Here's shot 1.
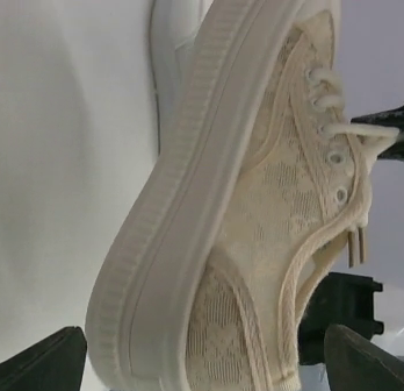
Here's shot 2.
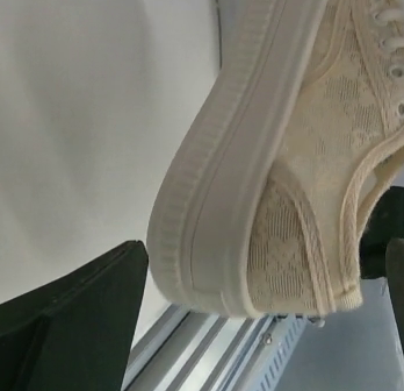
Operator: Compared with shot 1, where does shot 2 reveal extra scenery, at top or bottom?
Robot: Bottom.
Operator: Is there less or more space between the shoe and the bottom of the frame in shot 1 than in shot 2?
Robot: Less.
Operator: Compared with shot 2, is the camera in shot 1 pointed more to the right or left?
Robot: Right.
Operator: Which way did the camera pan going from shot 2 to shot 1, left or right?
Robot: Right.
